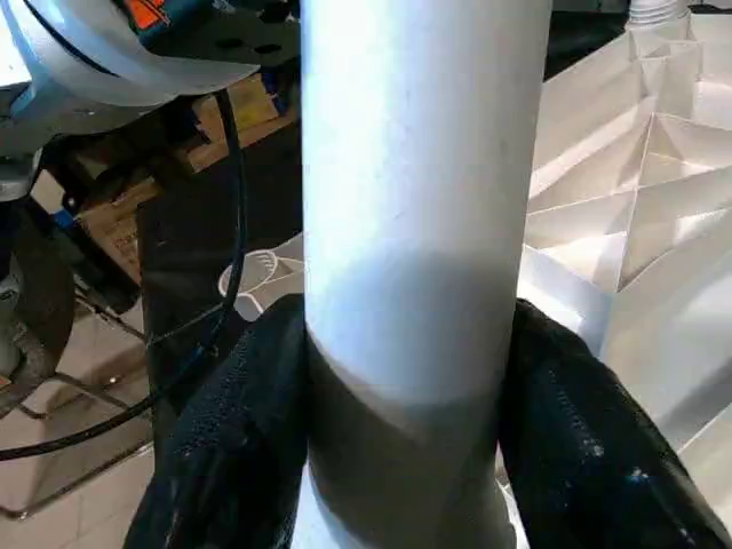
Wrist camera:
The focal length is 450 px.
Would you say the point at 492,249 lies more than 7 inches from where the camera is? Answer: nope
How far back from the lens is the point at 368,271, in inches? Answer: 2.8 inches
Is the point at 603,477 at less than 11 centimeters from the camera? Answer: yep
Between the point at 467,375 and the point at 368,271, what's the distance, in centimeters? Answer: 2.4 centimeters
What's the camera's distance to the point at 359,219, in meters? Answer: 0.069 meters
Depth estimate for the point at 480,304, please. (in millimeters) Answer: 74 millimeters
